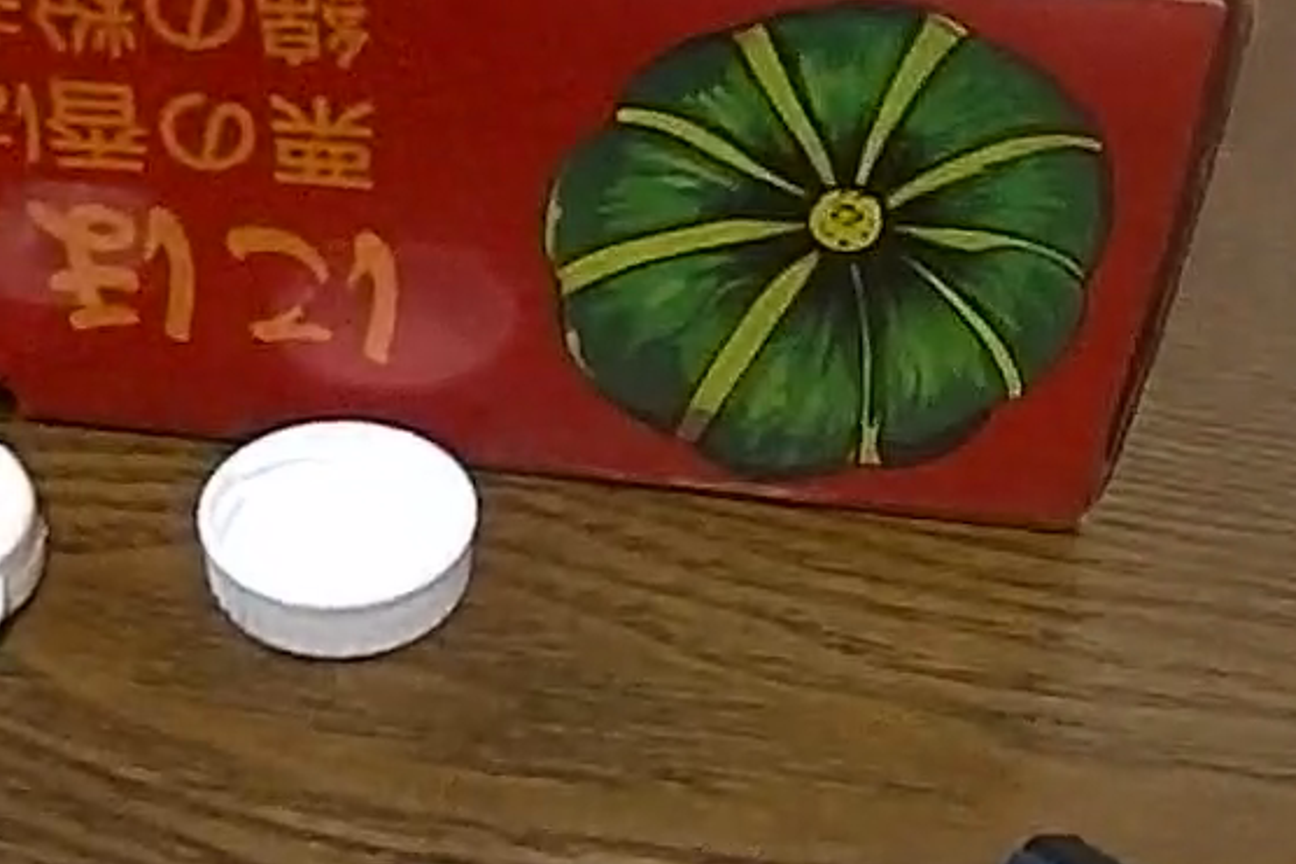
To get to the white cap seen at (334, 536) in this view, which way must the red box seen at (553, 201) slide, left or right?
left

Is the white cap seen at (334, 536) slimmer than 1.7 inches? Return a boolean.
true

Determine whether the red box seen at (553, 201) is down or up from the white cap seen at (334, 536) in the image.
up

